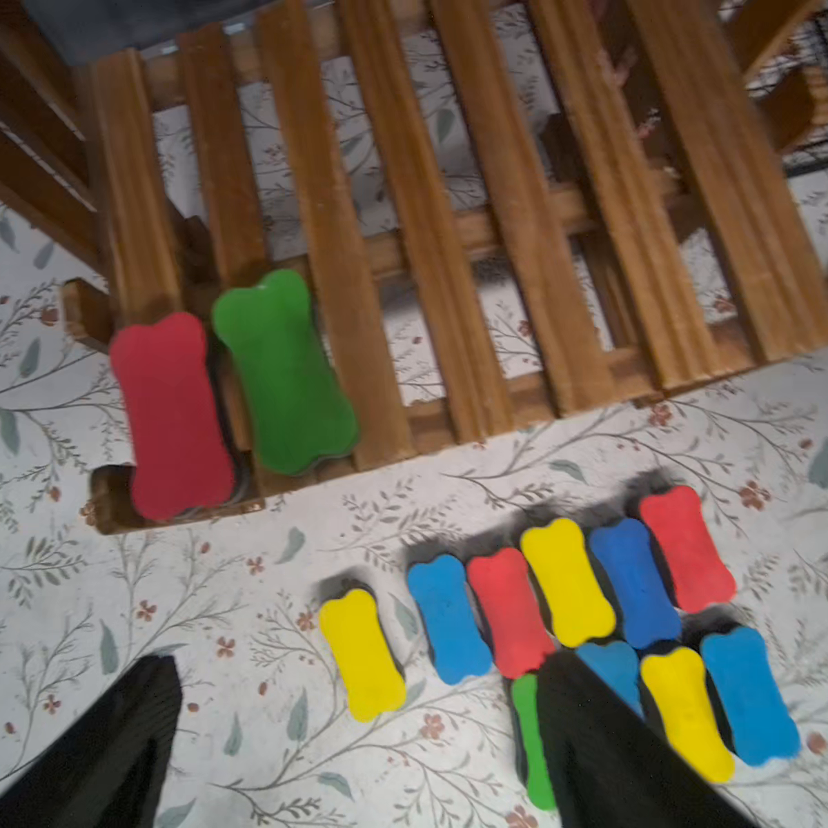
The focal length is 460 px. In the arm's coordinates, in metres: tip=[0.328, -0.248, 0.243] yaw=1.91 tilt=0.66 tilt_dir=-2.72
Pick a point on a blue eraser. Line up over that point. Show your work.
Blue eraser: at (436, 582)
Spot straight below the gripper: (373, 559)
Error right in the image ≈ 0.040 m
Error up in the image ≈ -0.011 m
Image right, in the arm's axes = (cos(yaw), sin(yaw)) = (cos(1.91), sin(1.91)) = (-0.333, 0.943)
Image up, in the arm's axes = (-sin(yaw), cos(yaw)) = (-0.943, -0.333)
Move = error right × image right + error up × image up = 0.040 × (-0.333, 0.943) + (-0.011) × (-0.943, -0.333) = (-0.003, 0.041) m
Target = tip + move = (0.328, -0.248) + (-0.003, 0.041) = (0.325, -0.207) m
Distance to move = √((-0.003)² + 0.041²) = 0.041 m
Lined up before the move (within 0.02 m)? 0.041 ≥ 0.02, so no
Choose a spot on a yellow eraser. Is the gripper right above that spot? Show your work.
Yellow eraser: at (348, 616)
Spot straight below the gripper: (373, 559)
Error right in the image ≈ -0.016 m
Error up in the image ≈ -0.031 m
Image right, in the arm's axes = (cos(yaw), sin(yaw)) = (cos(1.91), sin(1.91)) = (-0.333, 0.943)
Image up, in the arm's axes = (-sin(yaw), cos(yaw)) = (-0.943, -0.333)
Move = error right × image right + error up × image up = -0.016 × (-0.333, 0.943) + (-0.031) × (-0.943, -0.333) = (0.035, -0.005) m
Target = tip + move = (0.328, -0.248) + (0.035, -0.005) = (0.363, -0.253) m
Distance to move = √(0.035² + (-0.005)²) = 0.035 m
Lined up (within 0.02 m)? 0.035 ≥ 0.02, so no
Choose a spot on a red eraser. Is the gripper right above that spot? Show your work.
Red eraser: at (183, 478)
Spot straight below the gripper: (373, 559)
Error right in the image ≈ -0.064 m
Error up in the image ≈ 0.043 m
Image right, in the arm's axes = (cos(yaw), sin(yaw)) = (cos(1.91), sin(1.91)) = (-0.333, 0.943)
Image up, in the arm's axes = (-sin(yaw), cos(yaw)) = (-0.943, -0.333)
Move = error right × image right + error up × image up = -0.064 × (-0.333, 0.943) + 0.043 × (-0.943, -0.333) = (-0.019, -0.075) m
Target = tip + move = (0.328, -0.248) + (-0.019, -0.075) = (0.309, -0.323) m
Distance to move = √((-0.019)² + (-0.075)²) = 0.077 m
Lined up (within 0.02 m)? 0.077 ≥ 0.02, so no
